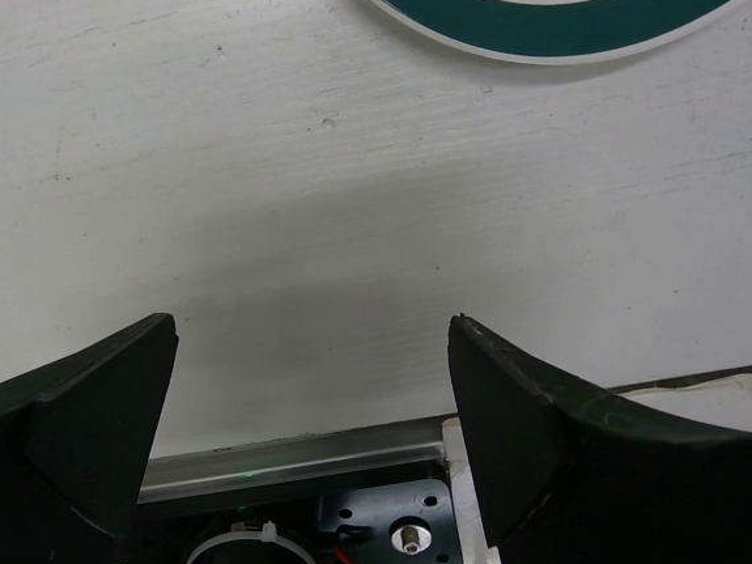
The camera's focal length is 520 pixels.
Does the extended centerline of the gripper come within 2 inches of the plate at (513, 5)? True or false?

false

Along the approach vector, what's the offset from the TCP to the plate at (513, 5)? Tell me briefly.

The gripper's remaining advance to be level with the plate at (513, 5) is 2.9 inches.

